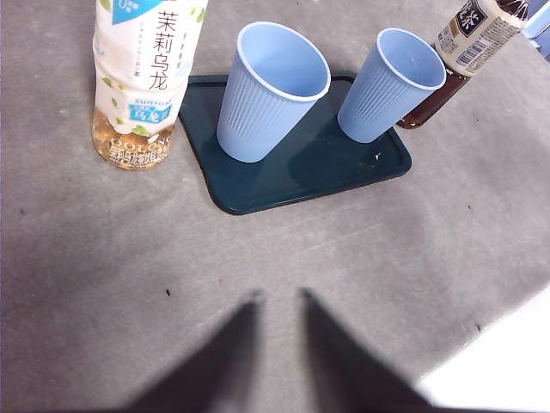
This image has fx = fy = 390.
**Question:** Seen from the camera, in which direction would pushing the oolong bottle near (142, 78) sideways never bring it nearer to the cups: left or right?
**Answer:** left

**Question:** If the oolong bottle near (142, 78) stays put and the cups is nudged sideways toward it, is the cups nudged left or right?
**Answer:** left

